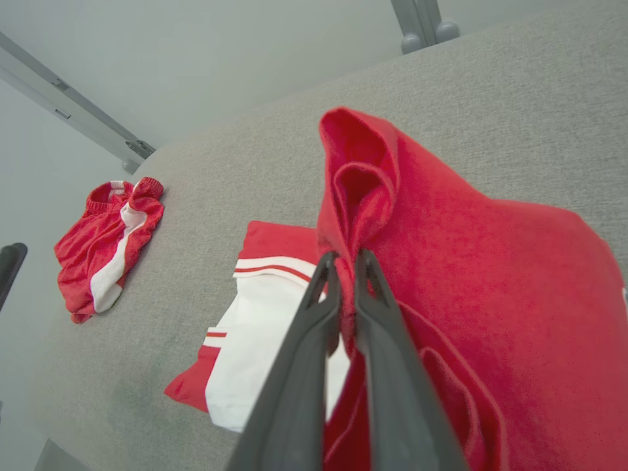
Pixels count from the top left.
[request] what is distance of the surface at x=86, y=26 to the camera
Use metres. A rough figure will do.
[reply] The depth of the surface at x=86, y=26 is 0.78 m.
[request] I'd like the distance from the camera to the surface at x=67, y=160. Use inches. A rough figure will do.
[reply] The depth of the surface at x=67, y=160 is 39 in.
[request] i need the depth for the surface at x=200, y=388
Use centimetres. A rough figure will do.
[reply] The camera is separated from the surface at x=200, y=388 by 24 cm.
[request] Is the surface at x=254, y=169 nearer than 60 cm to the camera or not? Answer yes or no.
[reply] yes
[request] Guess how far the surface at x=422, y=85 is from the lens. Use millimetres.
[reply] Relative to the camera, the surface at x=422, y=85 sits at a depth of 310 mm.
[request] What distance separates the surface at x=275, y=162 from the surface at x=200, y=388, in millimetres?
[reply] From the surface at x=275, y=162 to the surface at x=200, y=388 it is 237 mm.
